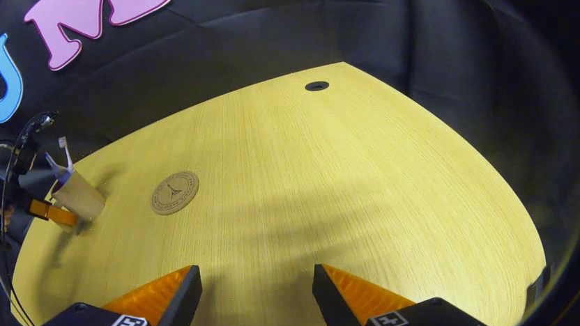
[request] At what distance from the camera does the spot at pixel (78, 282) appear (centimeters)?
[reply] 18.2 centimeters
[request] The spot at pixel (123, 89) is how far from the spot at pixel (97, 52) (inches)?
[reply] 5.7 inches
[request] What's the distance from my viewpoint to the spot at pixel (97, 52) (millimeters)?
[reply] 313 millimeters
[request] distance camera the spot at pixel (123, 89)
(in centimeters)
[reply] 42.6 centimeters
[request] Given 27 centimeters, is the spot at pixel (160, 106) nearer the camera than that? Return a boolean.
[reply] False
